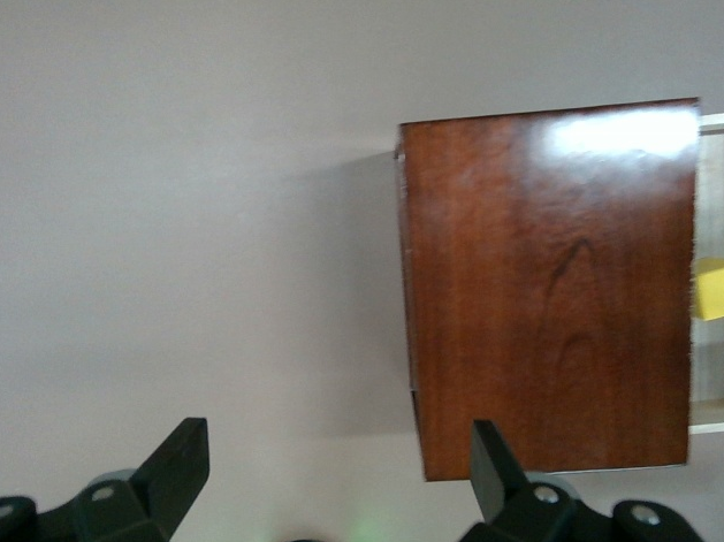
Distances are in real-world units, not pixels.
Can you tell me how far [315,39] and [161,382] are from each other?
0.534 metres

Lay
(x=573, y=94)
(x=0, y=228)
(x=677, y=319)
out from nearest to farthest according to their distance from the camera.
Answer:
(x=677, y=319)
(x=573, y=94)
(x=0, y=228)

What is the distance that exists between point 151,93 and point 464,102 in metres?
0.421

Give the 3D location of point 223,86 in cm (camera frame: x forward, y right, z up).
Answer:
(59.9, -18.5, 24.7)

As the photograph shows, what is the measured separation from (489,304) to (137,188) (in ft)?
1.655

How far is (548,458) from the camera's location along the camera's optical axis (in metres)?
0.428

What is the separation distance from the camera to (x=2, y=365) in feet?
2.211

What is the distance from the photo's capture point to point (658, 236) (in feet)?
1.288

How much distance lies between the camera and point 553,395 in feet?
1.372

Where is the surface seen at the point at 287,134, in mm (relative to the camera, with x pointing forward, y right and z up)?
(603, -101, 185)

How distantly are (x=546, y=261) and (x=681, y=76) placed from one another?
385 millimetres

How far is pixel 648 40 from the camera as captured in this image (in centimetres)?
56.4

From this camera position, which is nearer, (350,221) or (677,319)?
(677,319)

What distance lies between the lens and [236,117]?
1.981 feet

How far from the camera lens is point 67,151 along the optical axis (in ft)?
2.041

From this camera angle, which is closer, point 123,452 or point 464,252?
point 464,252

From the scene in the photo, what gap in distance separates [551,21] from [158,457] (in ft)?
2.138

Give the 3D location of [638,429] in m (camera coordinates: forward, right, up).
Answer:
(0.419, 0.264, -0.152)

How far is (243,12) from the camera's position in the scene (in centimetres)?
58.3

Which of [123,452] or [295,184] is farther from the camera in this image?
[123,452]

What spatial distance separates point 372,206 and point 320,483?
0.427 m

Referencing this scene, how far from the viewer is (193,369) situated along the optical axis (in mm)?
660

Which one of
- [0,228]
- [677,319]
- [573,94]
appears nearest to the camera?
[677,319]
